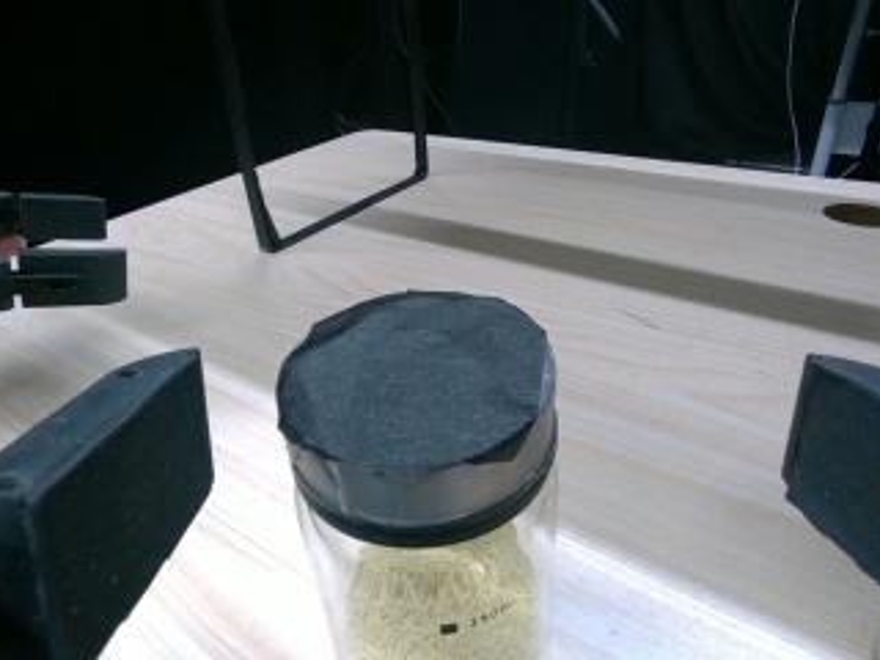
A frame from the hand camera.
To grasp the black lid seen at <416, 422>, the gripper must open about 4.9 cm.
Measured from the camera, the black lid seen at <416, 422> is 10.5 cm away.
